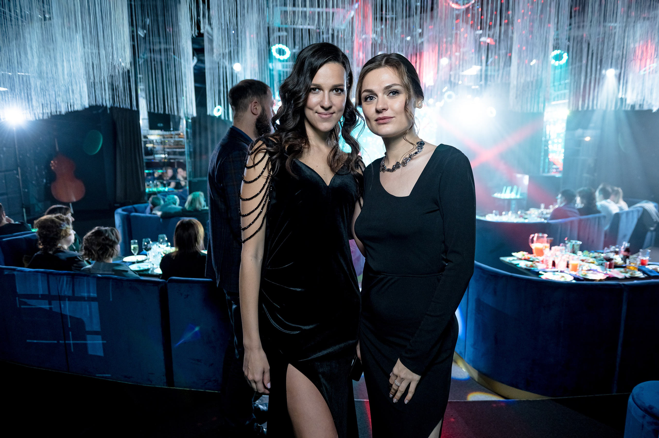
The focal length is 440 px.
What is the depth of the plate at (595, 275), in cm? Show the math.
Edge pixels: (581, 273), (606, 278)
Real size ~ 19.1 cm
Size in the image = sqrt((606 - 581)**2 + (278 - 273)**2) = 25 px
Depth = focal length * real size / size in the image = 440 * 19.1 / 25 = 336.2 cm
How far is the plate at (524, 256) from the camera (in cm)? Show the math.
Edge pixels: (511, 253), (540, 258)
Real size ~ 25.2 cm
Size in the image = sqrt((540 - 511)**2 + (258 - 253)**2) = 29 px
Depth = focal length * real size / size in the image = 440 * 25.2 / 29 = 382.3 cm
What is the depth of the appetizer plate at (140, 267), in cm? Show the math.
Edge pixels: (129, 268), (152, 265)
Real size ~ 19.4 cm
Size in the image = sqrt((152 - 129)**2 + (268 - 265)**2) = 23 px
Depth = focal length * real size / size in the image = 440 * 19.4 / 23 = 371.1 cm
